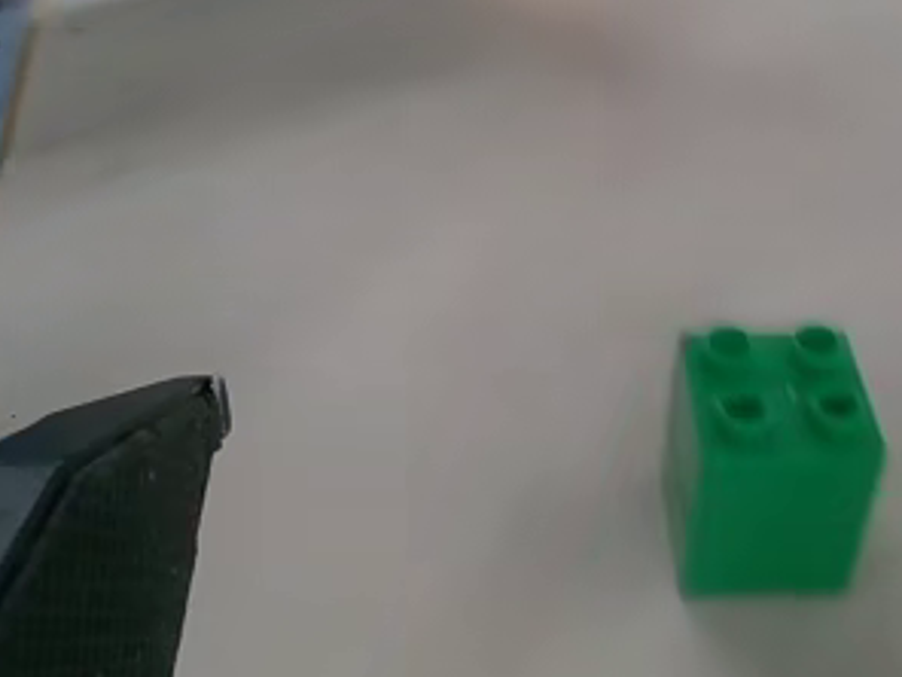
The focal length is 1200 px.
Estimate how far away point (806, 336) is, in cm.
21.7
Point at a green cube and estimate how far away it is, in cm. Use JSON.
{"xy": [772, 465], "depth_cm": 19.8}
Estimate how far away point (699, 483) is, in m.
0.202
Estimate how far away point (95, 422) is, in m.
0.086
